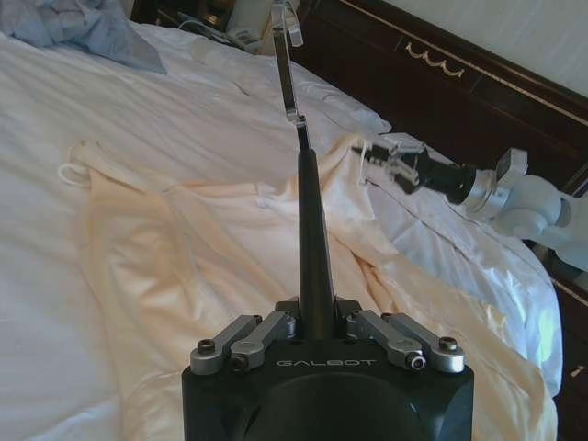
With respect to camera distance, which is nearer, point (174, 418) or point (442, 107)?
point (174, 418)

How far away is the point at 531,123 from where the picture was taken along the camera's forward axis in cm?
172.4

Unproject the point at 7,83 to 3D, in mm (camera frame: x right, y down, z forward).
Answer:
(-441, -218, 549)

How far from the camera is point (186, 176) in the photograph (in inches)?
23.17

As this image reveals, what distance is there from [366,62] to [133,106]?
5.728 feet

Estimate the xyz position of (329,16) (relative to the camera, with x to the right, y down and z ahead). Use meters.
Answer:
(0.201, -1.275, 2.190)

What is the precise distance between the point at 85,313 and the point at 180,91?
77.4cm

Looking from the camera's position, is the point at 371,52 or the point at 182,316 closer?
the point at 182,316

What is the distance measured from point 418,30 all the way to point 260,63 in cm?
89.3

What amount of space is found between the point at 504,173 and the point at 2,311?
23.91 inches

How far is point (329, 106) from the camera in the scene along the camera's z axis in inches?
58.62

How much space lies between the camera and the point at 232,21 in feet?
8.71

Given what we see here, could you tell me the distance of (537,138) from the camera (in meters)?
1.72

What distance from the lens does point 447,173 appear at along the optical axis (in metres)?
0.58

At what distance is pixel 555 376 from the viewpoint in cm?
88.2

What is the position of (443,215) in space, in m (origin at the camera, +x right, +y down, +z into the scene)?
(0.427, -0.029, 1.051)

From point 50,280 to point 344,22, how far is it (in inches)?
89.73

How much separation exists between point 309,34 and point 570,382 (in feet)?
7.37

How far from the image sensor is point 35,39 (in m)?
0.73

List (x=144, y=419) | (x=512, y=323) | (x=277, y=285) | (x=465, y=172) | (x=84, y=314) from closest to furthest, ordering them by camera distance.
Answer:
(x=144, y=419)
(x=84, y=314)
(x=277, y=285)
(x=465, y=172)
(x=512, y=323)

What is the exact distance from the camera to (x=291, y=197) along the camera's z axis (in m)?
0.63

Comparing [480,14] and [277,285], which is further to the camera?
[480,14]

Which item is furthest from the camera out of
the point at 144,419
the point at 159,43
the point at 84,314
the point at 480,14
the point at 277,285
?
the point at 480,14
